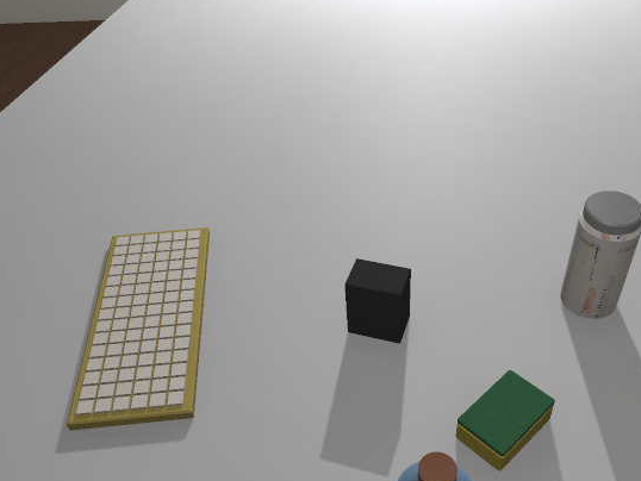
> What depth does the camera see the box at pixel (378, 300) at (inches)? Tell me briefly.
Maybe 29 in.
> Give me the depth of the jar at pixel (602, 254). Report lengths in inches. Tell me briefly.
About 28 in.
> I want the one farther from the camera, pixel (148, 333) or pixel (103, 189). Tell me briefly.
It's pixel (103, 189).
> Which of pixel (338, 10) or pixel (622, 110) is the shorter distance from the camera? Tell me briefly.
Pretty sure it's pixel (622, 110).
> Tell me the distance from the camera to pixel (205, 261). Report lengths in inches. Tell me briefly.
Estimated at 35 in.
> Tell me how far it is between pixel (103, 189) and the box at pixel (378, 300). Report lengths in inches. Tell me briefly.
Looks like 20 in.
> Camera distance of pixel (87, 376) (inches)? Tell me briefly.
Around 30 in.
